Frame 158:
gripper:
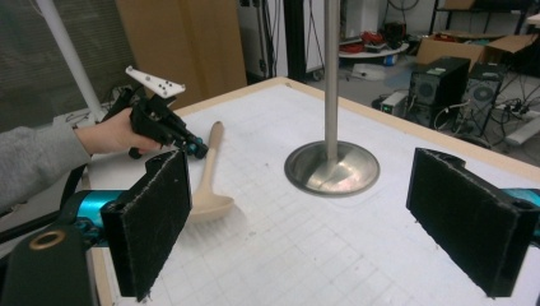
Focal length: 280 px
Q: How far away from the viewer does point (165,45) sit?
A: Around 1.69 metres.
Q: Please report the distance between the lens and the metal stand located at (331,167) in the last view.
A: Around 0.43 metres.
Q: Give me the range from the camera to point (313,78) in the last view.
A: Around 2.71 metres.
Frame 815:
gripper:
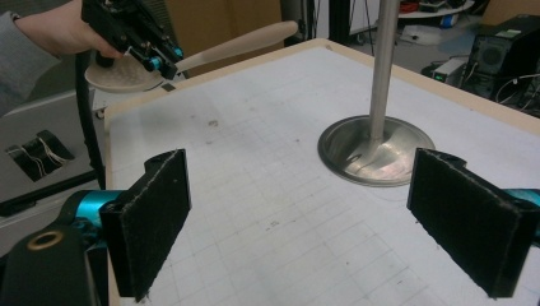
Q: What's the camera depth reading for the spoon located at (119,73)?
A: Around 0.40 metres.
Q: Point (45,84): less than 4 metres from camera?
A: Yep.
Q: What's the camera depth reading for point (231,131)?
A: Around 0.44 metres.
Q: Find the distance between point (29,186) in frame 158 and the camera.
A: Around 0.41 metres.
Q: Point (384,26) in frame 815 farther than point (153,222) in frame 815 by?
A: Around 0.20 metres.
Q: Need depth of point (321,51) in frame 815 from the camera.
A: Around 0.66 metres.
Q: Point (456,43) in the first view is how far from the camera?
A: Around 2.26 metres.
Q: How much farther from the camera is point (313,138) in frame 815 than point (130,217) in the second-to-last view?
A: 0.34 metres.
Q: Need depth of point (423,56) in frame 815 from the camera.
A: Around 2.18 metres.
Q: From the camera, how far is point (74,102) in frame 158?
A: Around 2.61 metres.
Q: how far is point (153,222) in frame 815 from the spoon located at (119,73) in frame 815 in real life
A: Around 0.40 metres.
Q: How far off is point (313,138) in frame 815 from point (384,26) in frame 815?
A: Around 0.17 metres.
